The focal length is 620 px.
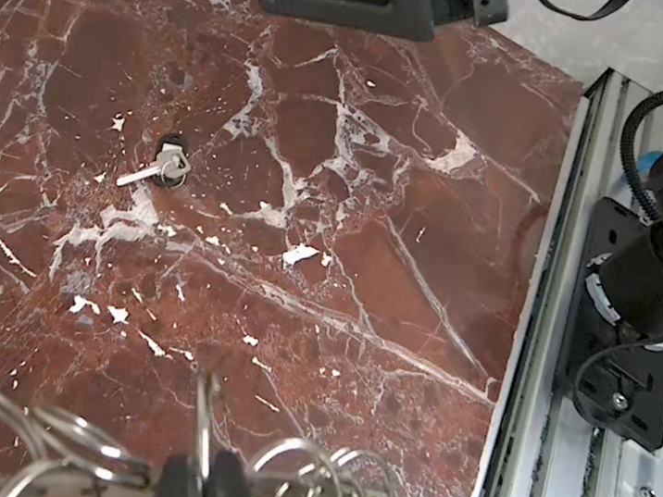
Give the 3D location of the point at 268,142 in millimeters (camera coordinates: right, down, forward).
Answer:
(-51, -78, 484)

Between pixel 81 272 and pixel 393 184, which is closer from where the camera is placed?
pixel 81 272

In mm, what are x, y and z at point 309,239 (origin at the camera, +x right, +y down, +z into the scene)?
(-18, -8, 452)

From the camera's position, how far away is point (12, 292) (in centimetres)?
34.1

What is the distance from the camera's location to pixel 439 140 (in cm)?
56.7

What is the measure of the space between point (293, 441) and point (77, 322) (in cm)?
13.6

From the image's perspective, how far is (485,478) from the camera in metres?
0.42

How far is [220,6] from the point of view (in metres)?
0.55

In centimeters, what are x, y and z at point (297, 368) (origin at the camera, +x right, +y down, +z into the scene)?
(-2.4, 6.6, 39.9)

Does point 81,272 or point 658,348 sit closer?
point 81,272

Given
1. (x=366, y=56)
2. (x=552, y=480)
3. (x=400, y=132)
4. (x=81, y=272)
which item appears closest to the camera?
(x=81, y=272)

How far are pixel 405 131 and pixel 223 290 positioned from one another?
234mm

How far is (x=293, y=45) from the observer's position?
559mm

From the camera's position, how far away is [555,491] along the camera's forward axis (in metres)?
0.43

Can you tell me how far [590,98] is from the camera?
736 millimetres

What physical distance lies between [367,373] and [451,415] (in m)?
0.06

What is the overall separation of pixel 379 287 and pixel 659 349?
0.21 metres

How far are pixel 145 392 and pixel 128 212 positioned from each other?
0.11 meters

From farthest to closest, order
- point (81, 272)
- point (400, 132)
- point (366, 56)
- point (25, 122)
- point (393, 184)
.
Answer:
point (366, 56) > point (400, 132) > point (393, 184) > point (25, 122) > point (81, 272)

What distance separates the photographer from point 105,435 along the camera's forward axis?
1.062ft

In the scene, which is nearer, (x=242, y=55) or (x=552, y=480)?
(x=552, y=480)

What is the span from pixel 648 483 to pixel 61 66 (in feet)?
1.55

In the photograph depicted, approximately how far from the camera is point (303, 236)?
17.78 inches
